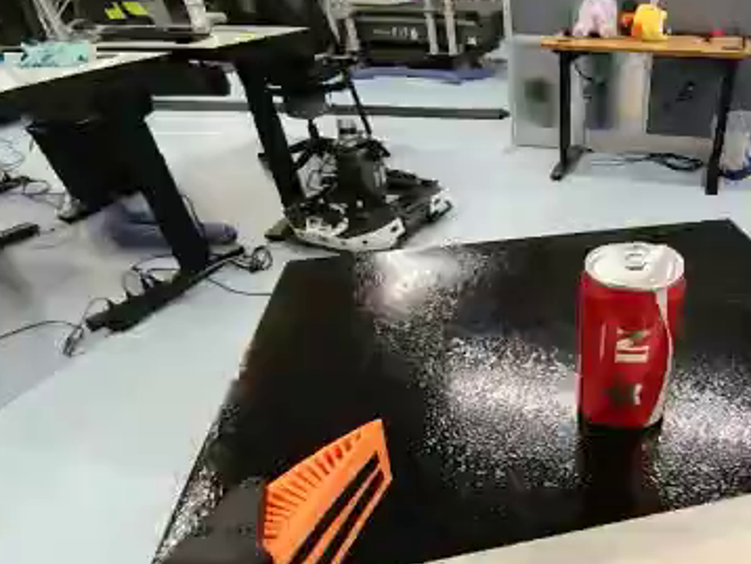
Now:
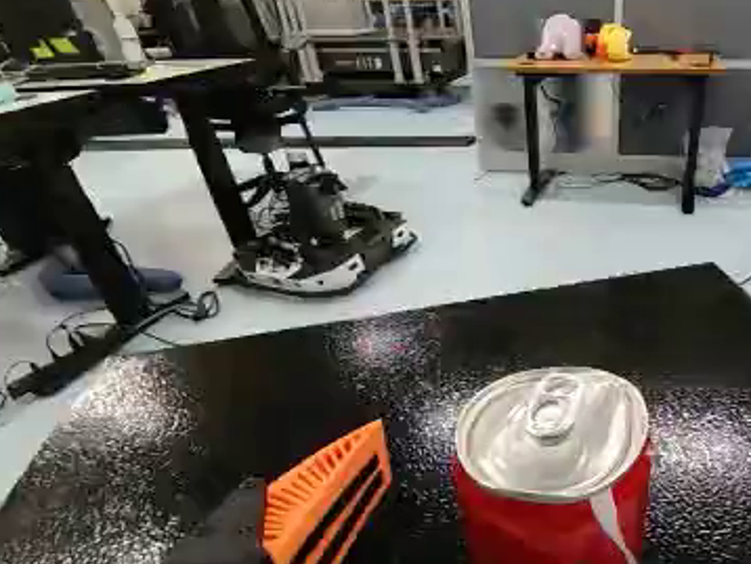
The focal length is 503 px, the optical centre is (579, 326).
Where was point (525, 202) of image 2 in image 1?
[555, 176]
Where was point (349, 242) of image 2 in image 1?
[390, 206]
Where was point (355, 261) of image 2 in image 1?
[396, 223]
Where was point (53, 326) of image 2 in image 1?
[127, 268]
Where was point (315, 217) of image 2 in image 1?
[361, 181]
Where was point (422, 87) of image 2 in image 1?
[456, 59]
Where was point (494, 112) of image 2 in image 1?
[527, 87]
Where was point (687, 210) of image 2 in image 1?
[711, 191]
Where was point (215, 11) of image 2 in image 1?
out of view
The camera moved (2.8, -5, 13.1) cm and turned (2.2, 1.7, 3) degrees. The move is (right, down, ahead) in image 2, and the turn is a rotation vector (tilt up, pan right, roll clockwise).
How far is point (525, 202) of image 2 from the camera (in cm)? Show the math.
Match in image 1: (555, 176)
Lens distortion: small
Without the rotation = (555, 176) rotated by (-2.2, -1.7, -3) degrees = (533, 198)
Shift in x = 533 - 525 = 8 px, too small to triangulate
Depth ≈ 276.1 cm
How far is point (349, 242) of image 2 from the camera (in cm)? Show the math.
Match in image 1: (390, 206)
Lens distortion: small
Without the rotation = (390, 206) rotated by (-2.2, -1.7, -3) degrees = (369, 235)
Shift in x = 369 - 349 = 20 px
Pixels from centre = 369 - 579 = -210 px
Depth = (focal length * move right - pixels from centre * move ahead) / shift = (503 * 2.8 - (-210) * 13.1) / 20 = (1408.4 - (-2751)) / 20 = 4159.4 / 20 = 208.0 cm
